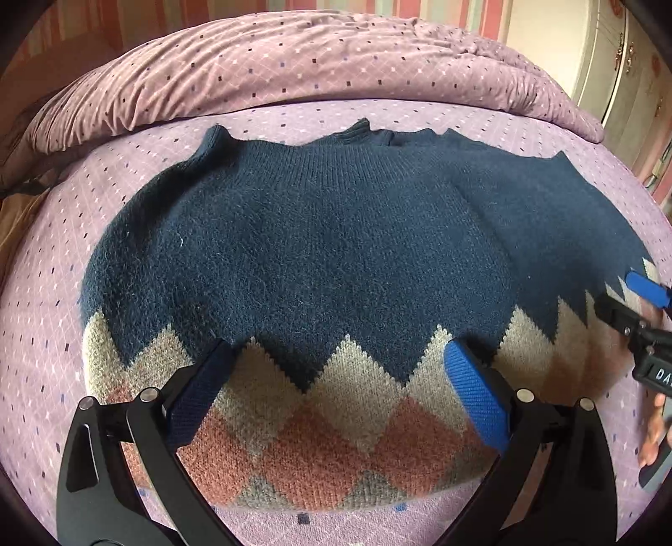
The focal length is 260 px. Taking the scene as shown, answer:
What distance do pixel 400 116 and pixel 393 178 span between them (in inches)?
8.86

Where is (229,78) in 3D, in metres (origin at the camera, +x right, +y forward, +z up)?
(-0.174, 0.312, 0.311)

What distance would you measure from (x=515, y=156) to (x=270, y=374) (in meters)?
0.343

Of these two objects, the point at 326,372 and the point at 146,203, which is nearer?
the point at 326,372

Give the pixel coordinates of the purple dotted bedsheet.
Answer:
(42, 336)

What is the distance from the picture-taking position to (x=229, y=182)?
179 mm

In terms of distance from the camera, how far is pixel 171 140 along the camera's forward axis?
297mm

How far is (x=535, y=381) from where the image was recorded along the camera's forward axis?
9.4cm

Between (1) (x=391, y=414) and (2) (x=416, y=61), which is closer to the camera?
(1) (x=391, y=414)

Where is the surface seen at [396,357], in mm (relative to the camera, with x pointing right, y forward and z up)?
(28, 113, -40)

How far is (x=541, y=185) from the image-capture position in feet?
0.604

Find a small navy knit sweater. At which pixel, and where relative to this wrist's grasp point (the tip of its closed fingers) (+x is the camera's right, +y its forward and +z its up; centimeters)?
[318,243], offset (-1.0, 2.1, 5.0)

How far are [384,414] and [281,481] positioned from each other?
0.175 ft

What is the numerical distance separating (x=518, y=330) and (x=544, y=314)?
24mm

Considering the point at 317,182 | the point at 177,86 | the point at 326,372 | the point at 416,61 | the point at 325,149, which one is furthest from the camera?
the point at 416,61

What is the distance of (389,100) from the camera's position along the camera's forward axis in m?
0.378

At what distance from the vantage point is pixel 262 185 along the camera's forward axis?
177 mm

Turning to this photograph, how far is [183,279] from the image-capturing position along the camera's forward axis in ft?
0.408

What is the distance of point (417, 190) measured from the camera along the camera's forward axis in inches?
6.58
